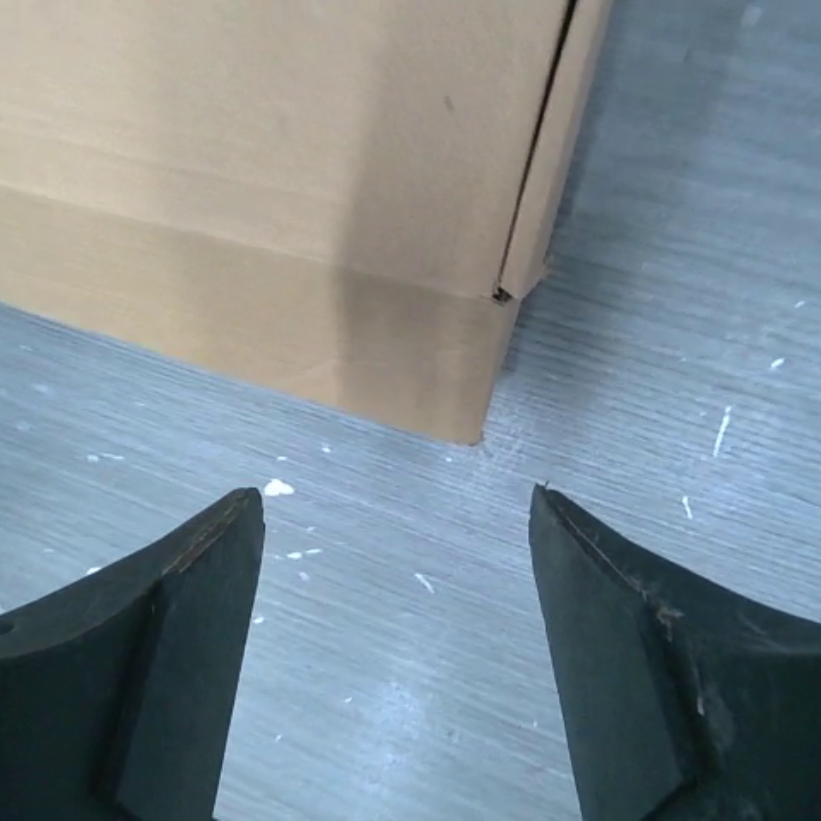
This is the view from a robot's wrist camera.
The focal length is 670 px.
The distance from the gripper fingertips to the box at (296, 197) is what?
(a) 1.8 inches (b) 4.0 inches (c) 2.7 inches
(c)
